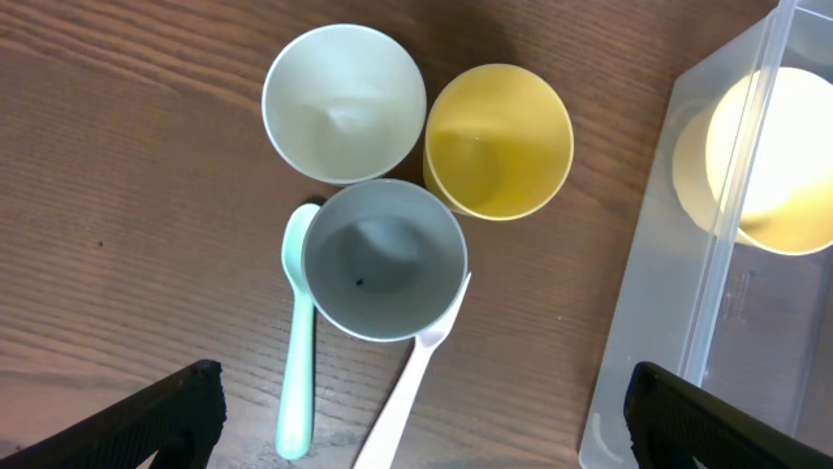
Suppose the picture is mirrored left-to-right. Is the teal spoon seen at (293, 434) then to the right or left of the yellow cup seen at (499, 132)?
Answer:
Right.
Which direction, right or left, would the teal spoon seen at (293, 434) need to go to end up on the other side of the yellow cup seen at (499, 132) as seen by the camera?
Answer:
Right.
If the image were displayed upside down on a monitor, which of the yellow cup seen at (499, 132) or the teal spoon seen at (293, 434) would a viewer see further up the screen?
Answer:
The teal spoon.
